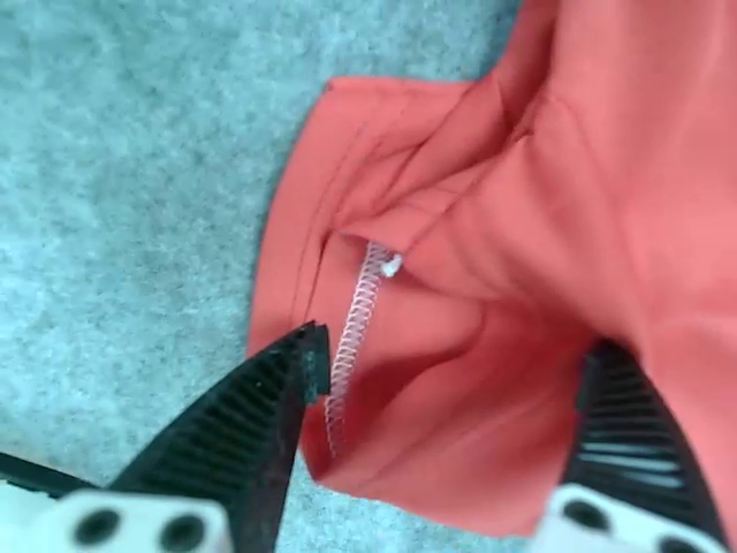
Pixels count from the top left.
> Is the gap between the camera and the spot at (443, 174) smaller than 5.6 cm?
No.
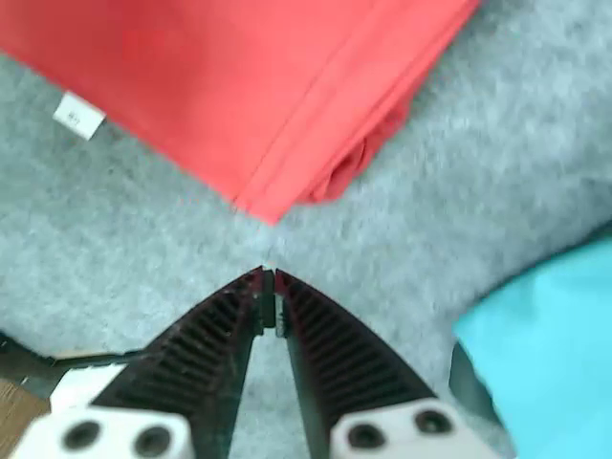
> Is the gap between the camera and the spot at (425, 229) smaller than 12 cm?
No.
